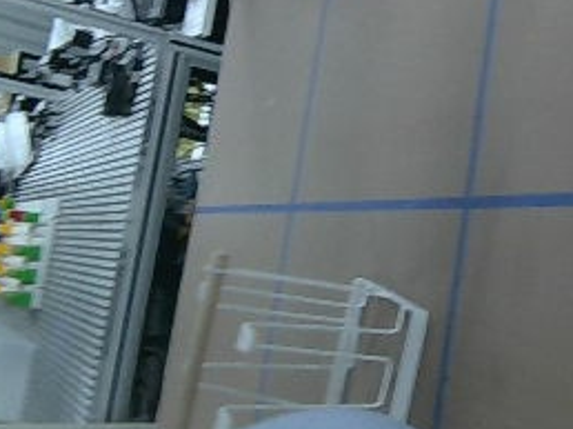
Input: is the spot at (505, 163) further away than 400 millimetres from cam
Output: yes
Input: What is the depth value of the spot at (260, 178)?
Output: Maybe 1351 millimetres.
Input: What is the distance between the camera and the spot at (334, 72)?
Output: I'd estimate 1172 millimetres.
